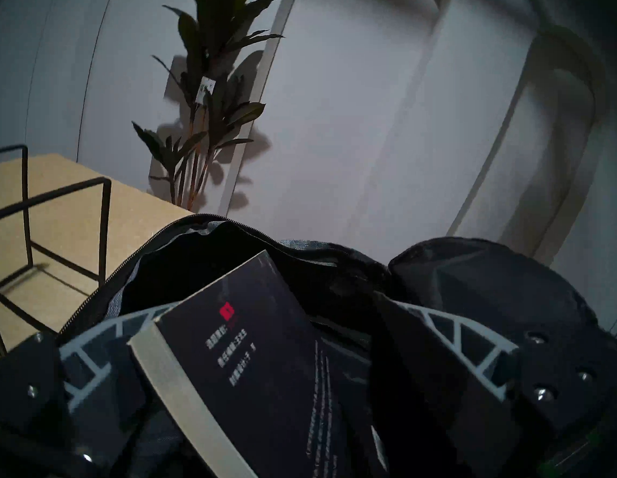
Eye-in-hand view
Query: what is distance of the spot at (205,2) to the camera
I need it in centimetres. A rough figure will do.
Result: Maybe 88 cm.
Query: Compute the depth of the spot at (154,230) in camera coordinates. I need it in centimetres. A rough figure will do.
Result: Close to 39 cm.
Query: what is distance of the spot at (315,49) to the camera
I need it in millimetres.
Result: Roughly 1355 mm from the viewpoint.
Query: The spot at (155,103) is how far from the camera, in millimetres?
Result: 1498 mm.
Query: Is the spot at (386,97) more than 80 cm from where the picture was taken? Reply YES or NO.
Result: YES.
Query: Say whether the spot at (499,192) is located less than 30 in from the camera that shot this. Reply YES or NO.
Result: NO.
